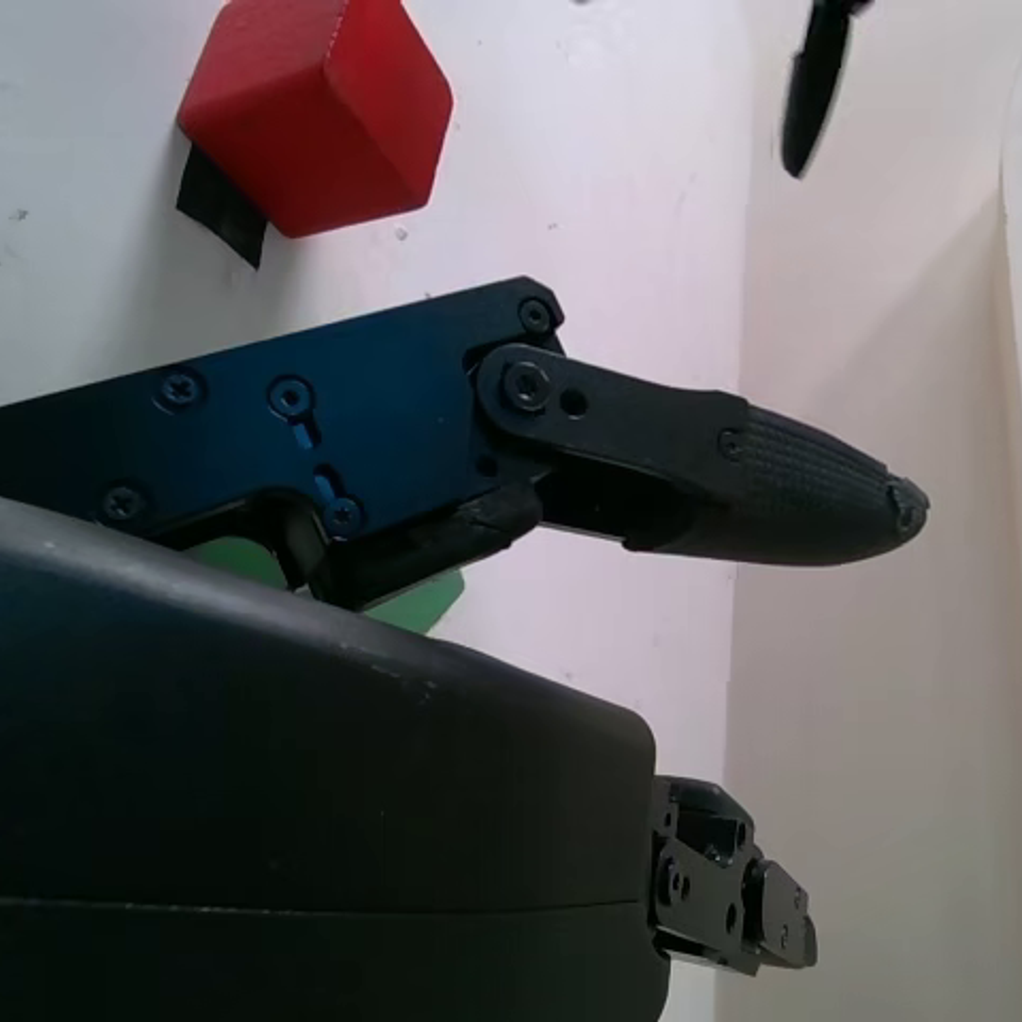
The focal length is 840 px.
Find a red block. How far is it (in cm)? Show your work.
Position in the image: (320, 101)
Opposite edges: (179, 118), (448, 118)
Size in pixels = 448 − 179 = 269 px
Actual size ≈ 7.0 cm
Distance from the camera = focal length × actual size / size in pixels = 840 × 7.0 / 269 = 21.9 cm
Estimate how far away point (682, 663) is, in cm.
59.3
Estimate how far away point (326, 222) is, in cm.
24.0
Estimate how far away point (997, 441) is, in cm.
79.2
